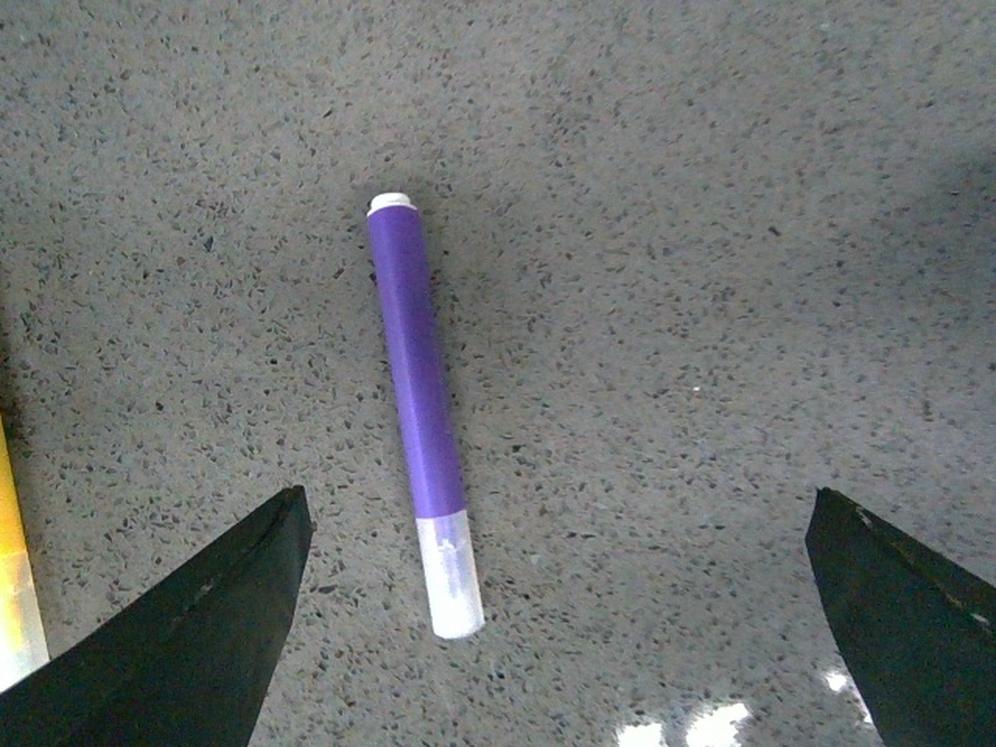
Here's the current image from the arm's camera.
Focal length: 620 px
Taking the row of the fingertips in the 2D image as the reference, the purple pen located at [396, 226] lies above it.
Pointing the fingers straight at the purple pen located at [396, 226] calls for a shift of 0.039 m left and 0.017 m up.
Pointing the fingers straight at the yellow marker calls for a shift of 0.142 m left and 0.079 m down.
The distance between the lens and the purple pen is 0.185 m.
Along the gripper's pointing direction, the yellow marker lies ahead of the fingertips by 0.037 m.
